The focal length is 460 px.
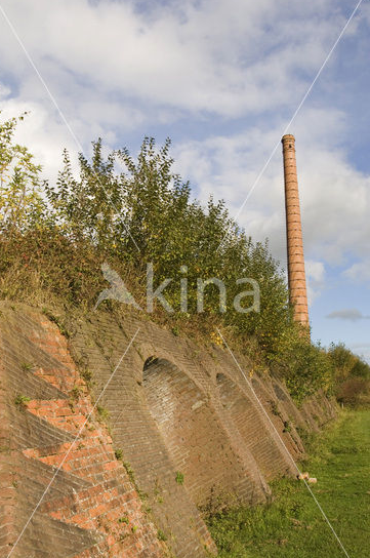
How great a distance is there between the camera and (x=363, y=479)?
1106 cm

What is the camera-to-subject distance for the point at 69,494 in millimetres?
4277

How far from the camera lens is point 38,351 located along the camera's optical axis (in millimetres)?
5191

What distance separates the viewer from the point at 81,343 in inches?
239

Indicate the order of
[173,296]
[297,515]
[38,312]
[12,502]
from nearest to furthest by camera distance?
1. [12,502]
2. [38,312]
3. [297,515]
4. [173,296]

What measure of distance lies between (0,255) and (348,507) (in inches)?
309

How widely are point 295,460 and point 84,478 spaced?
11.5 meters

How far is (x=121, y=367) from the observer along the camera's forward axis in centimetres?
677

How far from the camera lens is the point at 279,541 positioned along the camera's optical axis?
7.22m

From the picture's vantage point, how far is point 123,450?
5.64 metres

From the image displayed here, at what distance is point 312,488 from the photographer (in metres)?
10.9

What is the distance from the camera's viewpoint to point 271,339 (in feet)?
58.1

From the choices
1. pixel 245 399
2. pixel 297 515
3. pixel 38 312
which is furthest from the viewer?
pixel 245 399

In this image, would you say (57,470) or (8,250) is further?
(8,250)

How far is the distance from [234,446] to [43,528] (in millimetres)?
6215

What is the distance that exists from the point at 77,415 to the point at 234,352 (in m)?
9.71

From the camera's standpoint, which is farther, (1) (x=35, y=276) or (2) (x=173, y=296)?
(2) (x=173, y=296)

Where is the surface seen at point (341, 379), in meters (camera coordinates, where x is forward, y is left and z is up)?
(57.11, -19.62, -12.52)

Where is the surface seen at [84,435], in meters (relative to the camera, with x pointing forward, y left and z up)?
(5.00, 1.12, -1.73)

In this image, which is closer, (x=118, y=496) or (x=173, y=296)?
(x=118, y=496)

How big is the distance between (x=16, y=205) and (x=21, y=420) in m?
5.29

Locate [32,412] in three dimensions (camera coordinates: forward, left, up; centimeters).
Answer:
(444, 151, -132)

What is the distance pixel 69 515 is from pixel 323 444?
53.4 ft
